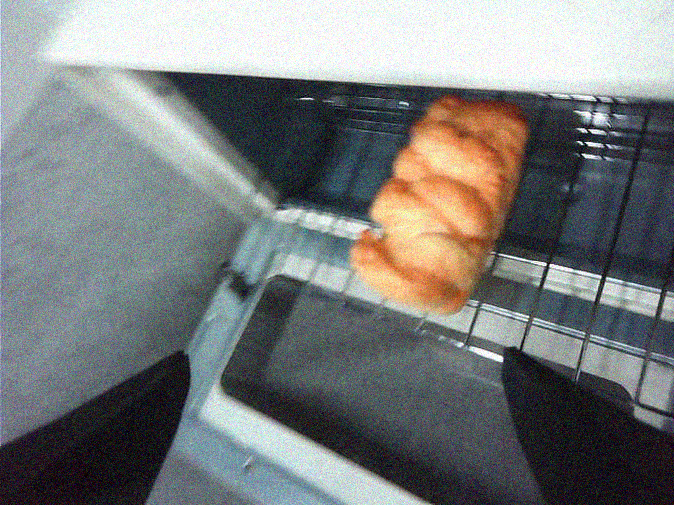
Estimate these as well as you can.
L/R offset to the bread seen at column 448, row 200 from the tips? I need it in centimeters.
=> right: 4.2 centimetres
